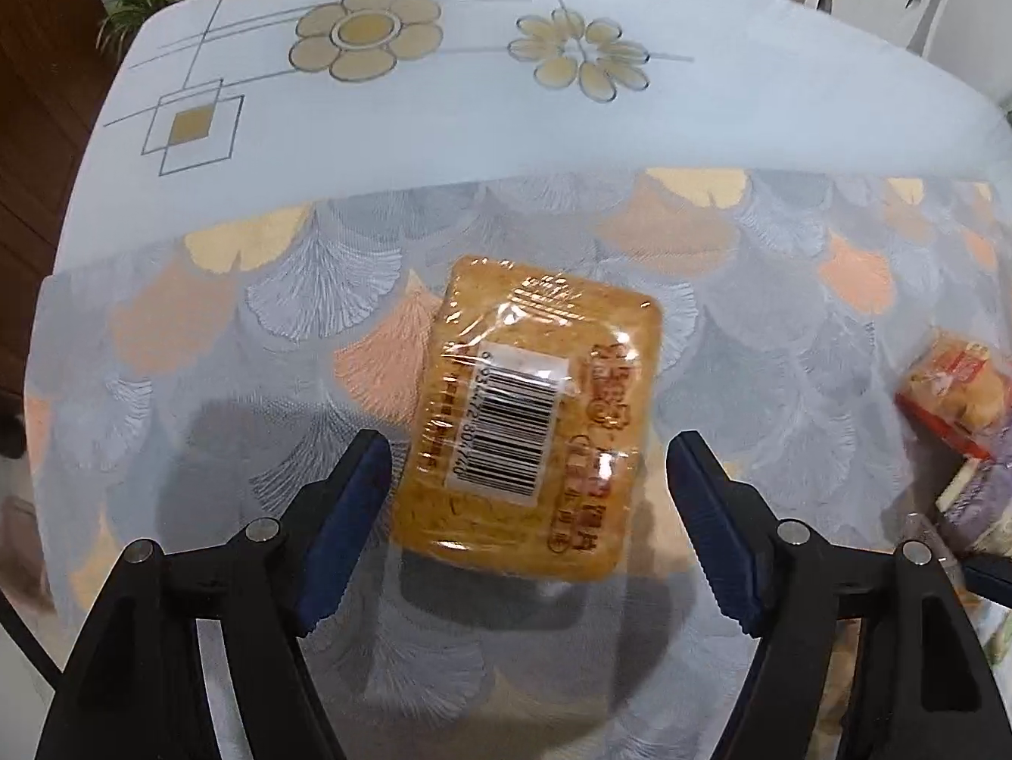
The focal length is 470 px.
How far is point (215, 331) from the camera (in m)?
0.13
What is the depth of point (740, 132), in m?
0.21
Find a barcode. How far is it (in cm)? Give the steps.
Pixel: (502, 445)
Edge pixels: (490, 495), (526, 351)
Size in pixels = √((526 - 490)² + (495 - 351)²) = 148 px
Real size ≈ 3.4 cm
Distance = focal length · real size / size in pixels = 470 · 3.4 / 148 = 10.8 cm
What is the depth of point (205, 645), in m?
0.10
